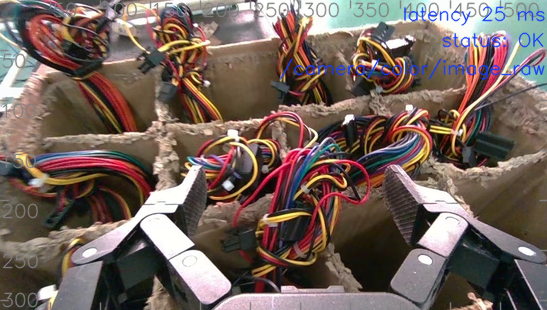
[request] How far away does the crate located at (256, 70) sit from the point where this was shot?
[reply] Roughly 28.7 centimeters.
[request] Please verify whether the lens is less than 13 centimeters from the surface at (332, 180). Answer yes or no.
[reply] No.
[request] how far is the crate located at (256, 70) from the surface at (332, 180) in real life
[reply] Roughly 17.0 centimeters.
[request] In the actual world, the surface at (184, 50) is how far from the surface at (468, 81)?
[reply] Roughly 23.3 centimeters.
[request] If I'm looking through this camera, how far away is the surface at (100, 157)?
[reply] Roughly 20.3 centimeters.
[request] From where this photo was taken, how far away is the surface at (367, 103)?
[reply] Roughly 24.7 centimeters.
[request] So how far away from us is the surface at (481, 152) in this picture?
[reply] Roughly 21.9 centimeters.
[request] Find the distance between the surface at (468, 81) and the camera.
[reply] Roughly 23.1 centimeters.
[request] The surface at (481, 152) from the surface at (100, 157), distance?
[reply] Roughly 28.5 centimeters.
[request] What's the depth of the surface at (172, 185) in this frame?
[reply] Roughly 19.9 centimeters.
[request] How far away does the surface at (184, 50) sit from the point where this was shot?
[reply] Roughly 23.2 centimeters.
